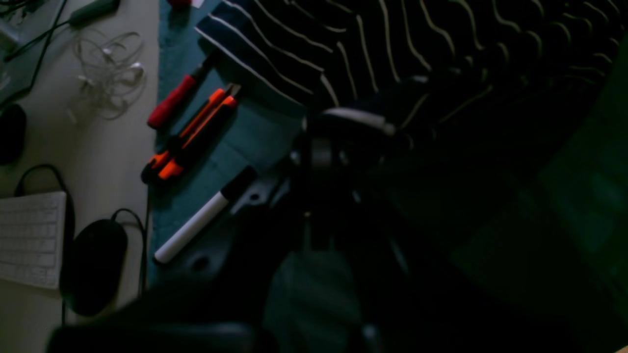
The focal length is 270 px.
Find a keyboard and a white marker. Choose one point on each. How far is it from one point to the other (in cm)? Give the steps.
Keyboard: at (31, 214), depth: about 36.0 cm
White marker: at (179, 243), depth: about 28.0 cm
Difference in the image plane: about 25.1 cm
Depth difference = 36.0 - 28.0 = 8.0 cm
Total distance = sqrt(difference in the image plane^2 + depth difference^2) = sqrt(25.1^2 + 8.0^2) = 26.3 cm
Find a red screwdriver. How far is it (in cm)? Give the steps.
Location: (162, 113)
Opposite edges: (151, 127), (215, 52)
Size in the image = sqrt((215 - 151)^2 + (127 - 52)^2) = 99 px
True size: about 12.5 cm
Distance from the camera = focal length * true size / size in the image = 270 * 12.5 / 99 = 34.1 cm
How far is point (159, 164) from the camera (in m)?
0.31
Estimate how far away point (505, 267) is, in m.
0.20
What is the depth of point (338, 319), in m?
0.23
